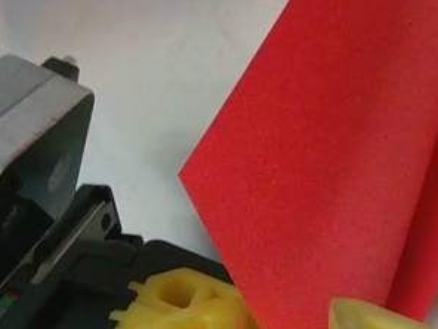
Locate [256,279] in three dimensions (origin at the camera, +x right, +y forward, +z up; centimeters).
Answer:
(0.9, 13.0, -2.5)

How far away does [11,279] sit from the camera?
17.7 cm

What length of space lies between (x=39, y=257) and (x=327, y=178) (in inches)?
4.12

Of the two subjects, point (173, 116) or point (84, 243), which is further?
point (173, 116)

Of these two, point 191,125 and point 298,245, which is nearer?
point 298,245

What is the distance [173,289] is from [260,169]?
0.219 feet

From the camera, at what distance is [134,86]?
0.853ft

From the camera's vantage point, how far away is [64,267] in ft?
0.571

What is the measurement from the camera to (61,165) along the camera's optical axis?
0.146 m

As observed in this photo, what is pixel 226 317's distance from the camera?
8.5 centimetres

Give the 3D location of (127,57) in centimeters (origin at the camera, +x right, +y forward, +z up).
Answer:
(-3.9, 25.8, 4.7)

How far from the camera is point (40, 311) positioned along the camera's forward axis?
162mm

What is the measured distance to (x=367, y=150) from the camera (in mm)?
118

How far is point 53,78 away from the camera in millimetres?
141

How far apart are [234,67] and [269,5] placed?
0.029 meters

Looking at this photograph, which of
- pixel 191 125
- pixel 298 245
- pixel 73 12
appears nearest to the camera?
pixel 298 245

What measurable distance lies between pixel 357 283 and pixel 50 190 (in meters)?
0.077

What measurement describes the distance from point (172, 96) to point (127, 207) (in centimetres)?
7.8

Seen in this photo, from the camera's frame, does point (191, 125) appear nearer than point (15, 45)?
Yes

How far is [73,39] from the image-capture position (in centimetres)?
30.1

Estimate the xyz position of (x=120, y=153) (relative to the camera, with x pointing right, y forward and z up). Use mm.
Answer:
(-46, 284, 6)

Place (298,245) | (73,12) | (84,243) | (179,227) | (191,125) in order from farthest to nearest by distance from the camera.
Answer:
(73,12)
(179,227)
(191,125)
(84,243)
(298,245)
